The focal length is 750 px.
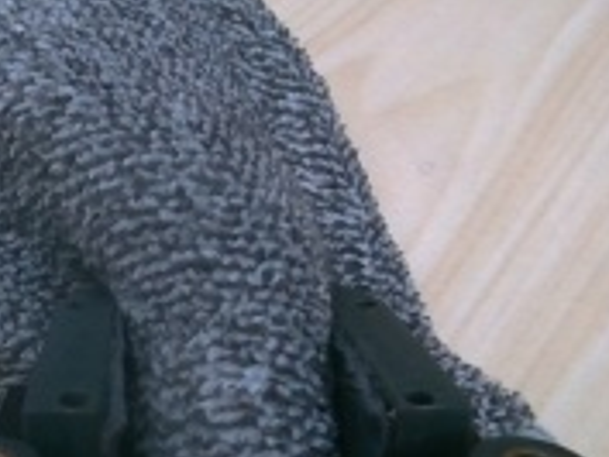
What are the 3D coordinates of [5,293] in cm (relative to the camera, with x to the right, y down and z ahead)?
(-3.9, 0.8, 9.3)

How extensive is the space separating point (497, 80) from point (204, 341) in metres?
0.121

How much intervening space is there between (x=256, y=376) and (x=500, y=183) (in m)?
0.099

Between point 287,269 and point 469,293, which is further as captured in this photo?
point 469,293

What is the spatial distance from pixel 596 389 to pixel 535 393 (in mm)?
12

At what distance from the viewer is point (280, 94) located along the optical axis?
117 millimetres

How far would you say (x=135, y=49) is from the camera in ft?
0.325

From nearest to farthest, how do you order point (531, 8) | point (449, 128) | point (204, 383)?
point (204, 383) → point (449, 128) → point (531, 8)

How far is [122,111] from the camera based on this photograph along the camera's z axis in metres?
0.092

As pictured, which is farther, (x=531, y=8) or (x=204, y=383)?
(x=531, y=8)

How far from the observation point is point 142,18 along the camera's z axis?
0.104 meters

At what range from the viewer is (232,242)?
0.288 feet

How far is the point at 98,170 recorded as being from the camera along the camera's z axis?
0.088 m

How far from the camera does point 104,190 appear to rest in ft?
0.288

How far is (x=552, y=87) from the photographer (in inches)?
7.20

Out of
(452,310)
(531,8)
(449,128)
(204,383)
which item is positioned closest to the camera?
(204,383)

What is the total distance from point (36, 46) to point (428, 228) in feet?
0.289

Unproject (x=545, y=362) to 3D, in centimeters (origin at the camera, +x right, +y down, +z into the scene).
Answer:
(4.2, 2.5, 14.5)

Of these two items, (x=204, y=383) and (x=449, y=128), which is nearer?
(x=204, y=383)

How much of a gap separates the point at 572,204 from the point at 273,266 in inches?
3.78

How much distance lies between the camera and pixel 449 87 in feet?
0.582

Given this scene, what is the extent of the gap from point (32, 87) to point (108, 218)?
20 mm

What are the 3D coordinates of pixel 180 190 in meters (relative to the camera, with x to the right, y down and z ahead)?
(-0.015, -0.005, 0.089)
